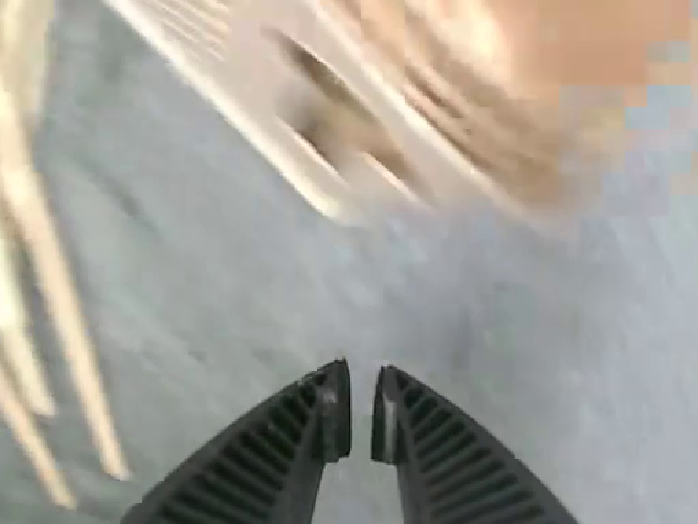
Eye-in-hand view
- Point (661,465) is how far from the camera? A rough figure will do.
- 342 mm.
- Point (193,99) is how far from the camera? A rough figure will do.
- 263 mm.
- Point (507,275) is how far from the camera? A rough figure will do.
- 308 mm.
